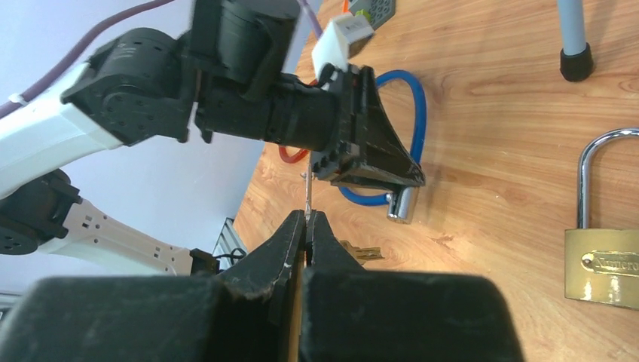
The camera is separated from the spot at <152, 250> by 46.8 cm.
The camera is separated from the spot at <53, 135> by 25.7 cm.
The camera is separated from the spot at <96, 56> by 24.5 cm.
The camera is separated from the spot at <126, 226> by 44.5 cm.
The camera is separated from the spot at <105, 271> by 76.6 cm.
